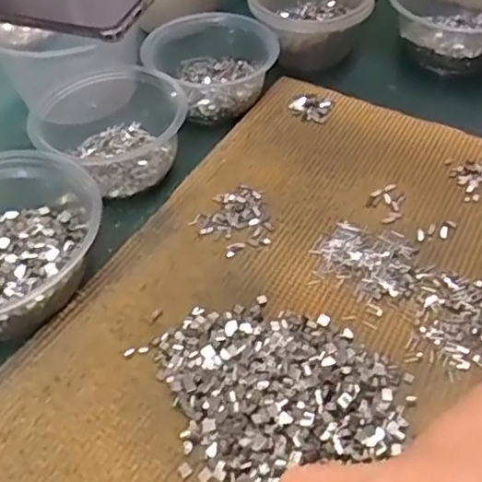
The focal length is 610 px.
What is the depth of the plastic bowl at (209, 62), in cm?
53.7
